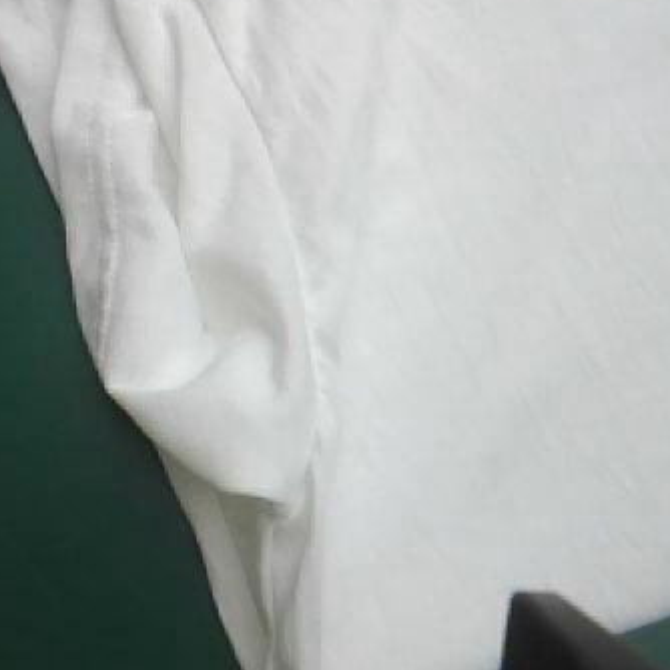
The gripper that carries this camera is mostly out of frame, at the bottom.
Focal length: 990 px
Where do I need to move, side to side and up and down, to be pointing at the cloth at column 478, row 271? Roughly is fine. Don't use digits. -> Right by seventy-six millimetres, up by one millimetre.
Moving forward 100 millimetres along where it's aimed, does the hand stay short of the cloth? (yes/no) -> Yes.
